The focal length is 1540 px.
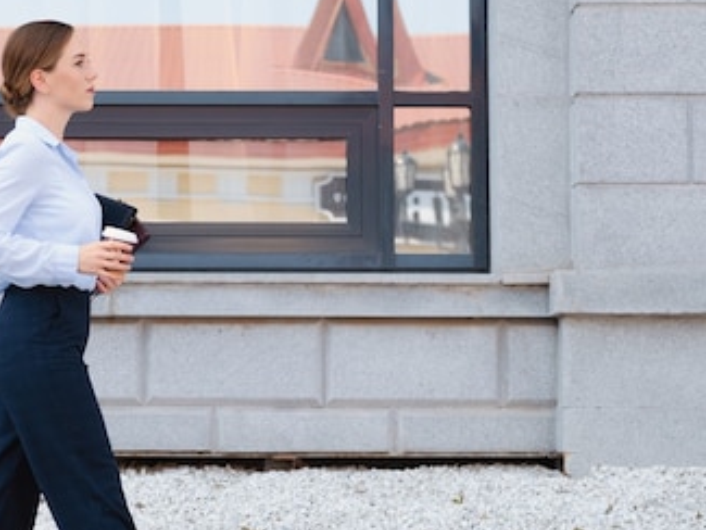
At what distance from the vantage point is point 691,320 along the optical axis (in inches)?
309

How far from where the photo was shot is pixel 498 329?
26.5ft

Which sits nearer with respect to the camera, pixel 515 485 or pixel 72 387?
pixel 72 387

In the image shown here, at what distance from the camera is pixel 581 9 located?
801cm

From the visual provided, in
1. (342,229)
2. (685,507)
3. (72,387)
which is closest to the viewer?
(72,387)

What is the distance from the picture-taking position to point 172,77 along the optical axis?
8.59 metres

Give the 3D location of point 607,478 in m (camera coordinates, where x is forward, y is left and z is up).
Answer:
(7.69, -1.26, -1.06)

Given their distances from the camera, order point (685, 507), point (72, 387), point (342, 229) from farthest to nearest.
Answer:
1. point (342, 229)
2. point (685, 507)
3. point (72, 387)

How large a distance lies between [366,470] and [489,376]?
2.65ft

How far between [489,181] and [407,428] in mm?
1443

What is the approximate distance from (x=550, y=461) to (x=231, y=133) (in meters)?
2.49

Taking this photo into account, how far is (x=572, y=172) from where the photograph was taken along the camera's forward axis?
809 cm

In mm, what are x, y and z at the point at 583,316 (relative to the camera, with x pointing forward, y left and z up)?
(7863, -1164, -259)

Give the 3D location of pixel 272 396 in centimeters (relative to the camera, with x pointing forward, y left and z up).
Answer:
(800, 42, -68)

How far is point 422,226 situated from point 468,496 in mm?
1725

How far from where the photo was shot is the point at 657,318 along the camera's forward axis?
7.86m

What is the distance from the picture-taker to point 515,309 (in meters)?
8.03

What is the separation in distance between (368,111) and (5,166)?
163 inches

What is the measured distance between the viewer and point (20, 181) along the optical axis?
4.60 metres

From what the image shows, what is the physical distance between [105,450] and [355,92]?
422cm

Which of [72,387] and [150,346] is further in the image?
[150,346]

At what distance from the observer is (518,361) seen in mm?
8073

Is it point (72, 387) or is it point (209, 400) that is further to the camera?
point (209, 400)
